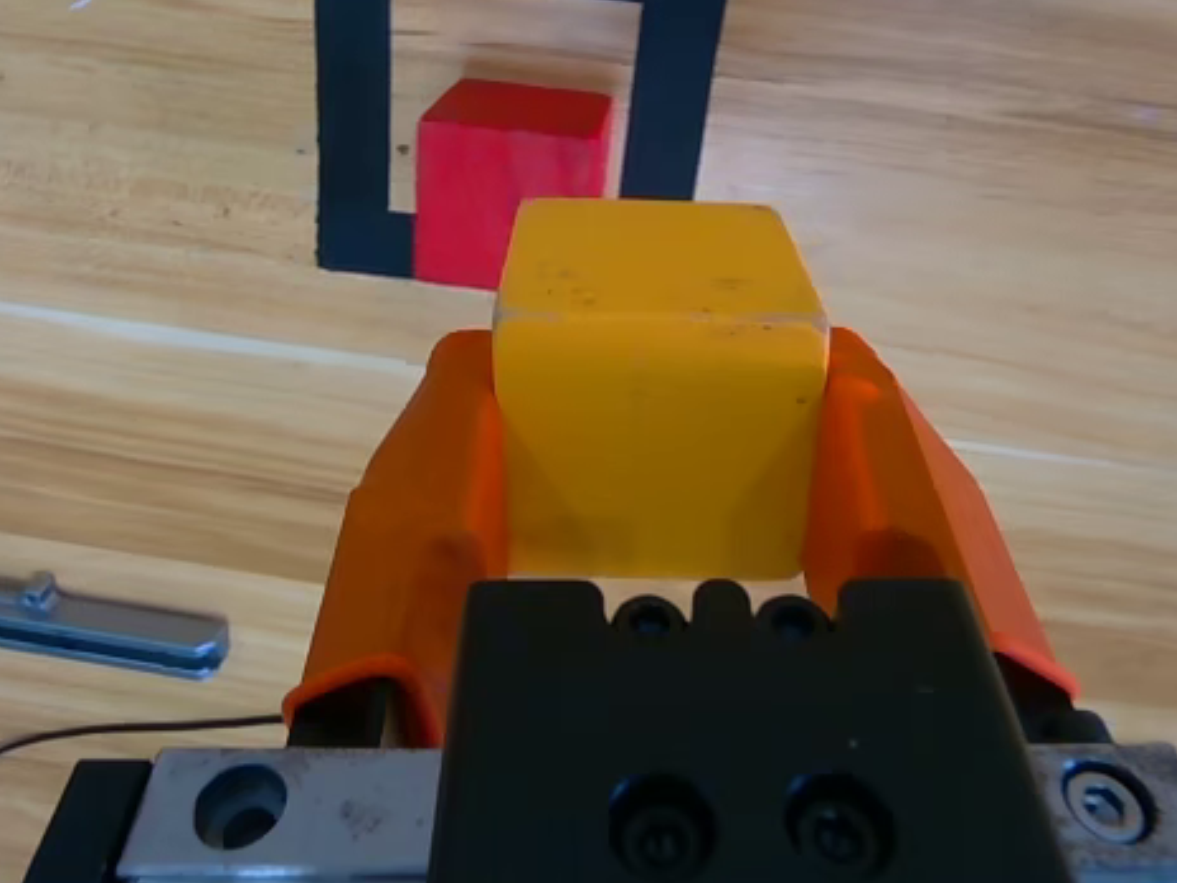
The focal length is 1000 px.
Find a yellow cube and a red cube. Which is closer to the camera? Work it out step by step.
Yellow cube: at (663, 331), depth ≈ 12.0 cm
Red cube: at (498, 145), depth ≈ 21.9 cm
Depths: 12.0 < 21.9
Closer: yellow cube
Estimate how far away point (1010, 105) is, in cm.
24.4
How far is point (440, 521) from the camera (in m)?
0.102
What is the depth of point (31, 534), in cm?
34.0
